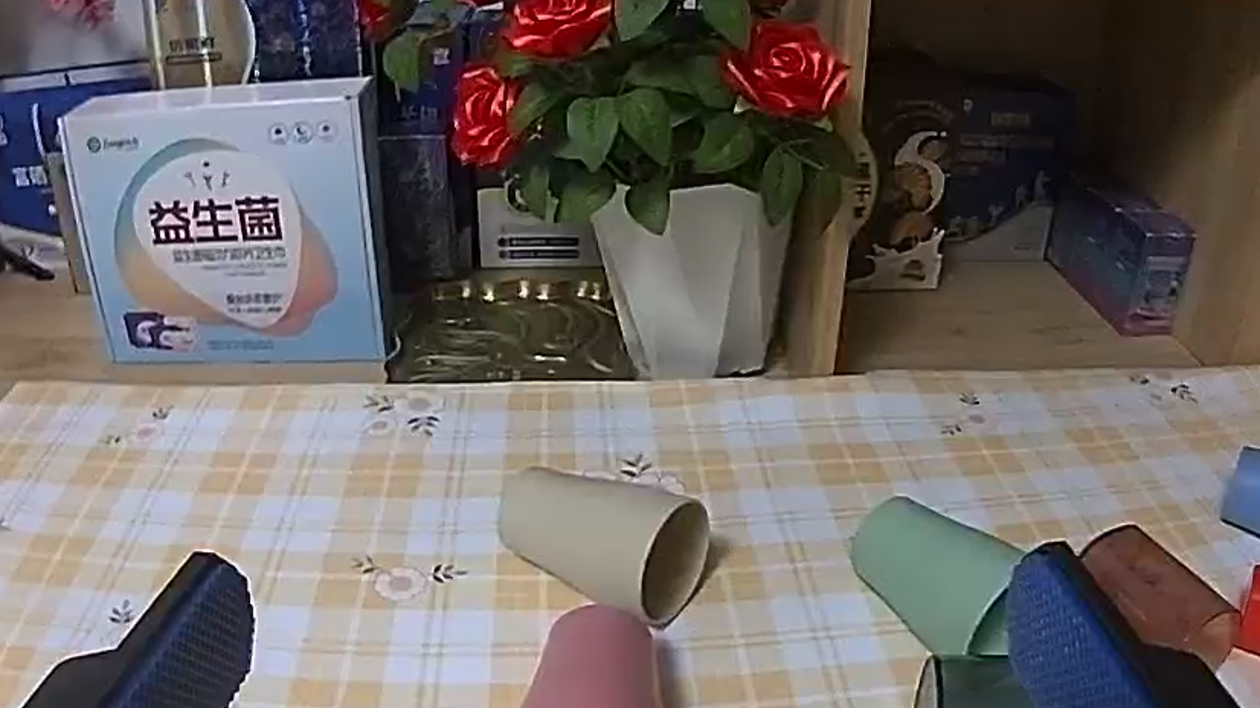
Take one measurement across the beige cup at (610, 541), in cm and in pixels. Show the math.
True size ≈ 12.0 cm
Endpoints: (500, 504), (703, 572)
Size in the image = √((703 - 500)² + (572 - 504)²) = 214 px
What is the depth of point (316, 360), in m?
0.79
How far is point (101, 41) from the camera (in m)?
0.93
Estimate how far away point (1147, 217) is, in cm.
83.1
